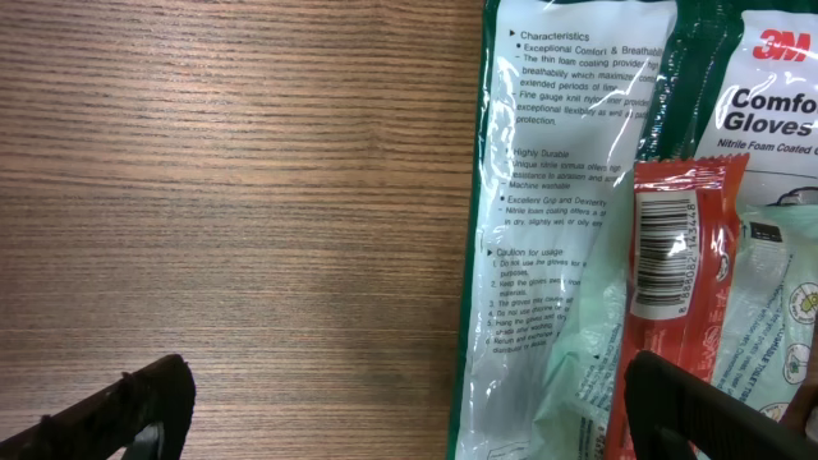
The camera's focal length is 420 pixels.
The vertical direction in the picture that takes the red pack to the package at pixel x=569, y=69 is up.
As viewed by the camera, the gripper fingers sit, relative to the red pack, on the left.
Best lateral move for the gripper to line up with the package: right.
